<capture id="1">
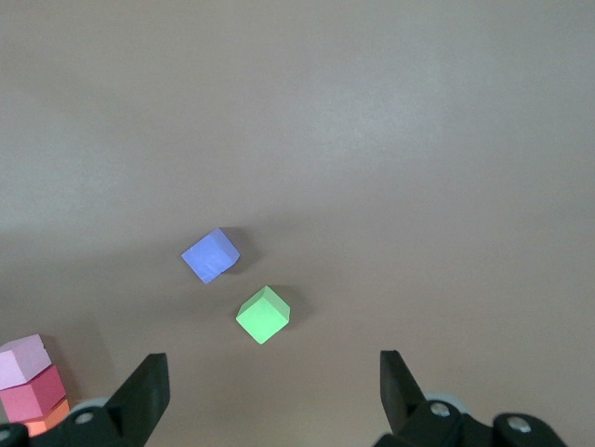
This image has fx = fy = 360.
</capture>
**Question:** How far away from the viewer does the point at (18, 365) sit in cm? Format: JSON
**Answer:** {"estimate_cm": 58.6}

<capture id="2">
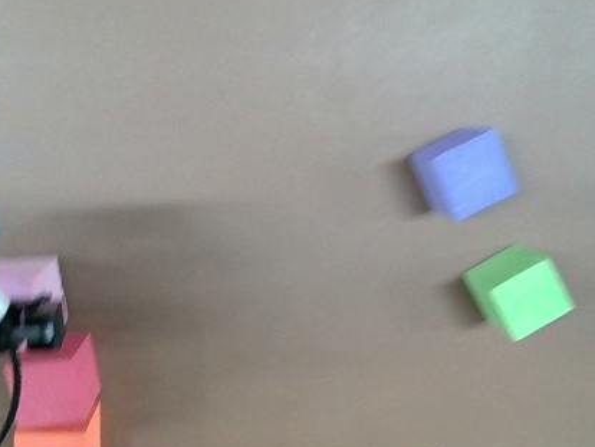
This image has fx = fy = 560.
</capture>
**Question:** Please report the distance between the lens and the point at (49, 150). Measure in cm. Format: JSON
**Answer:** {"estimate_cm": 49.0}

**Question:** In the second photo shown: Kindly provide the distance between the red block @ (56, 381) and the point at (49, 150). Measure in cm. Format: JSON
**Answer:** {"estimate_cm": 20.1}

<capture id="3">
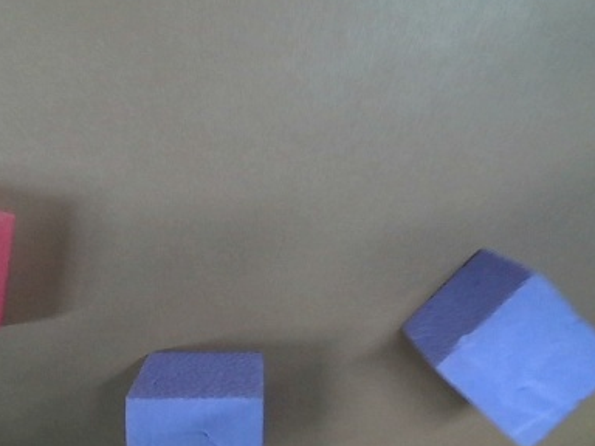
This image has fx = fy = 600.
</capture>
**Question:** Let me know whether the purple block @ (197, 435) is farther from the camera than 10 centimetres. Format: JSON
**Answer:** {"estimate": true}

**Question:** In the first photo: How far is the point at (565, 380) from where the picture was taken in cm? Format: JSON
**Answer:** {"estimate_cm": 63.2}

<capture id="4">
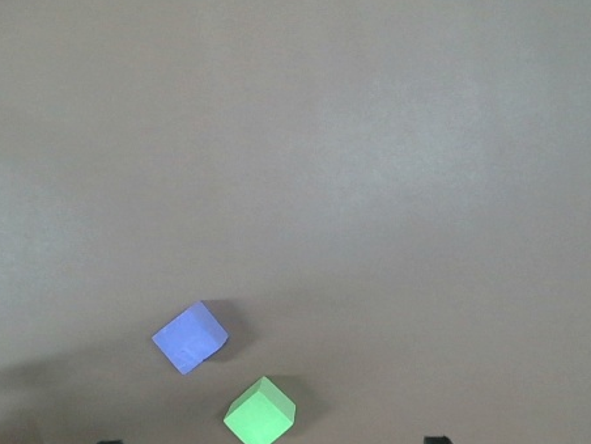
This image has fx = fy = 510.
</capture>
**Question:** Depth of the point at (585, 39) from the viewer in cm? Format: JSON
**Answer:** {"estimate_cm": 61.0}

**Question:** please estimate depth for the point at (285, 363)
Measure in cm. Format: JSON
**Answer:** {"estimate_cm": 64.5}

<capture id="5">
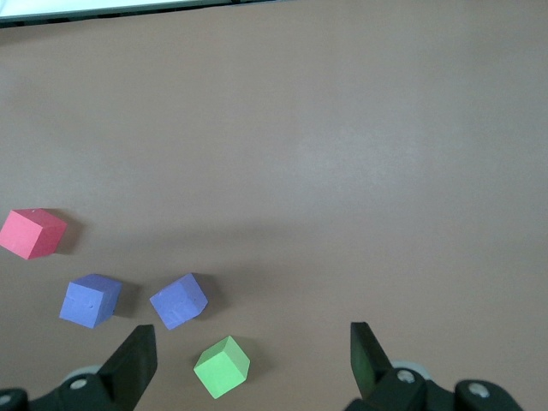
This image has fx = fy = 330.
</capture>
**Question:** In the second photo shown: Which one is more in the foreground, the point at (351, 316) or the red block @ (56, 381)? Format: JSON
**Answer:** {"estimate": "red block @ (56, 381)"}

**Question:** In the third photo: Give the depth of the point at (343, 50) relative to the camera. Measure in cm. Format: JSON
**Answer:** {"estimate_cm": 29.0}

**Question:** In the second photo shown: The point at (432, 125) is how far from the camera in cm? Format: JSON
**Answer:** {"estimate_cm": 51.8}

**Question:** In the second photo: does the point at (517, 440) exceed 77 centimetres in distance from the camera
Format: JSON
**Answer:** {"estimate": false}

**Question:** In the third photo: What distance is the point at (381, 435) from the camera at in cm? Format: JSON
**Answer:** {"estimate_cm": 31.8}

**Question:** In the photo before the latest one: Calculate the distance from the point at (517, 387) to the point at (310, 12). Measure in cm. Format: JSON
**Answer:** {"estimate_cm": 53.6}

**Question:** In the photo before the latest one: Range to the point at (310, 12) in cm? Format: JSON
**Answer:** {"estimate_cm": 63.5}

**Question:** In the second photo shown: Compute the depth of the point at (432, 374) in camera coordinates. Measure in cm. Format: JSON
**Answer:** {"estimate_cm": 56.9}

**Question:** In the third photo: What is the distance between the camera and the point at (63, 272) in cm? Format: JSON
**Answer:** {"estimate_cm": 29.5}

